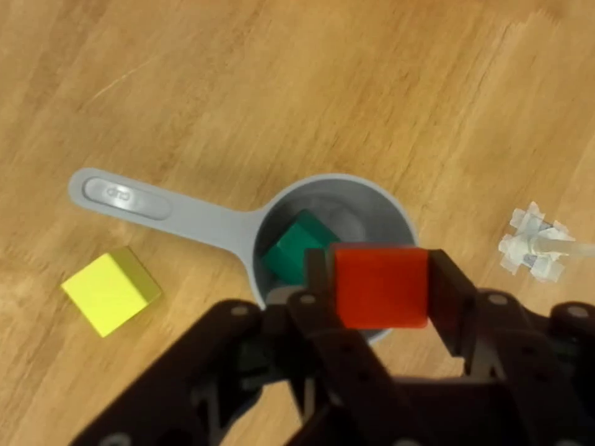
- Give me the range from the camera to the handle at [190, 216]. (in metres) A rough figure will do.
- roughly 0.21 m
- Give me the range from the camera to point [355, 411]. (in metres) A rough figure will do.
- roughly 0.08 m
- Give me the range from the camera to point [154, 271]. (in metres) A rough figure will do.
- roughly 0.26 m
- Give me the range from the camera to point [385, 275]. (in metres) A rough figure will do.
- roughly 0.16 m
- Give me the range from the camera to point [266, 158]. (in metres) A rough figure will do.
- roughly 0.27 m
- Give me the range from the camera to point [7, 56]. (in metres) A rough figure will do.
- roughly 0.25 m
